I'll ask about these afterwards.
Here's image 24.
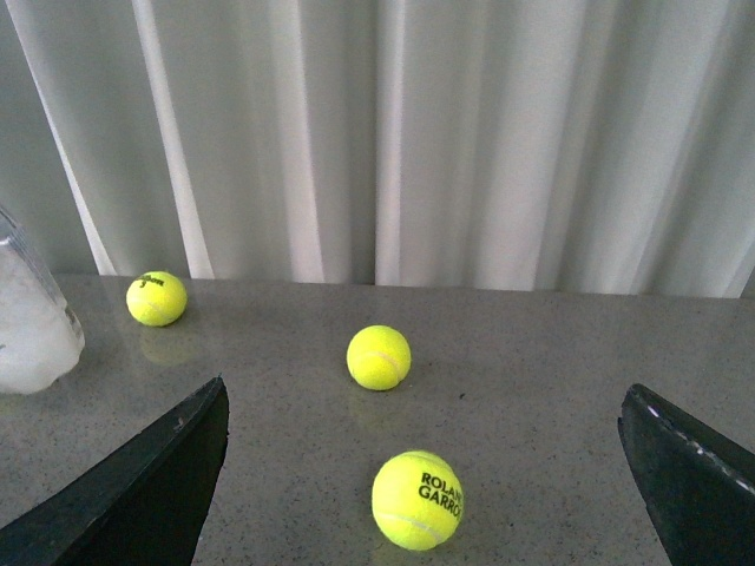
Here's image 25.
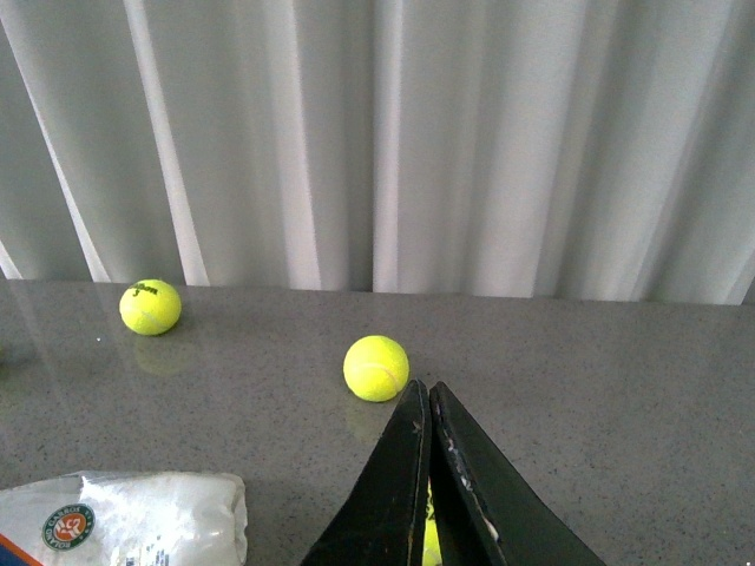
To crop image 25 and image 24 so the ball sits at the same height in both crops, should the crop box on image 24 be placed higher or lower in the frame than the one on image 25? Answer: lower
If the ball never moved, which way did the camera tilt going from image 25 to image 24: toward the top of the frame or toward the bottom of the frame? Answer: toward the top of the frame
